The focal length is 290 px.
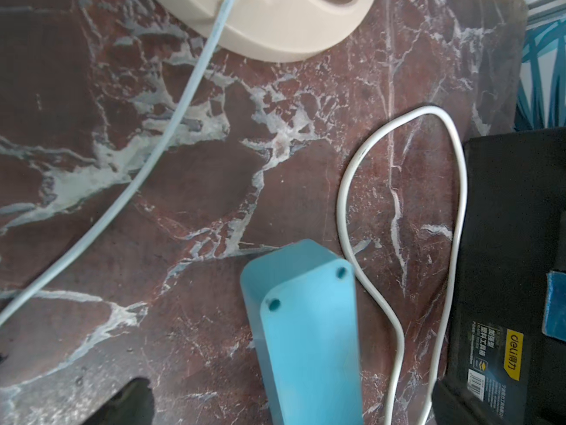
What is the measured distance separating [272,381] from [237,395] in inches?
2.94

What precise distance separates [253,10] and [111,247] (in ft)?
0.446

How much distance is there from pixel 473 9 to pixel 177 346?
453 millimetres

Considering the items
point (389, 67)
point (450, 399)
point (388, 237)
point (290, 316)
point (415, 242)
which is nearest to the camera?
point (450, 399)

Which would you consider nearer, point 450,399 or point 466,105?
point 450,399

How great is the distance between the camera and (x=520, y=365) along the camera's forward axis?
31.8cm

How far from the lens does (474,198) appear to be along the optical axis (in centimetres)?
35.2

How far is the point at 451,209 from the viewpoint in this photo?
1.186 feet

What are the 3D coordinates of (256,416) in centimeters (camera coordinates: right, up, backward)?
(-1.9, -13.9, -21.0)

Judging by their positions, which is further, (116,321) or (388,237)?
(388,237)

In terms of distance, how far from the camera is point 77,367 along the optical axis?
143 mm

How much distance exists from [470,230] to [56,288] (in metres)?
0.404

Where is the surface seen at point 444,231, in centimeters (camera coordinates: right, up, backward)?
(20.2, -2.3, -35.8)

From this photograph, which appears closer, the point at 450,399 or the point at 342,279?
the point at 450,399

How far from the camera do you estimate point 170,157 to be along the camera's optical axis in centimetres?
16.1

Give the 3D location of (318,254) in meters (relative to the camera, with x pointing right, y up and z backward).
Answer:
(0.018, -0.020, -0.146)

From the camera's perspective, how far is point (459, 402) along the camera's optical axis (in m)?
0.078

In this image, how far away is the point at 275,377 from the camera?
5.41 inches

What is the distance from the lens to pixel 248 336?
20.0 centimetres

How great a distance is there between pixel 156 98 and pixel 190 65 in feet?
0.087

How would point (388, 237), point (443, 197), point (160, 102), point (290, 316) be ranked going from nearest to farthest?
point (290, 316)
point (160, 102)
point (388, 237)
point (443, 197)

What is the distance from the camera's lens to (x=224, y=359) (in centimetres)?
19.1

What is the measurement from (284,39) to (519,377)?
1.336 feet
